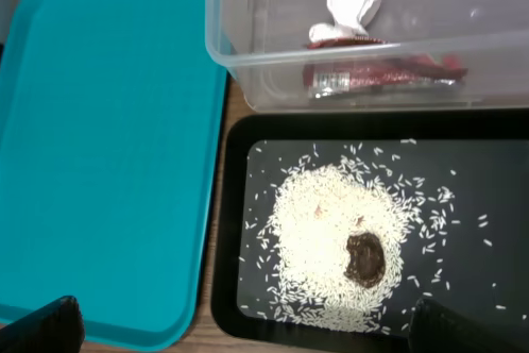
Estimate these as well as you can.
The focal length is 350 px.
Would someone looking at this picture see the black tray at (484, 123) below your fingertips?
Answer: no
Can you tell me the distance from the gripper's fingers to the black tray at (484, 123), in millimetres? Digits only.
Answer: 286
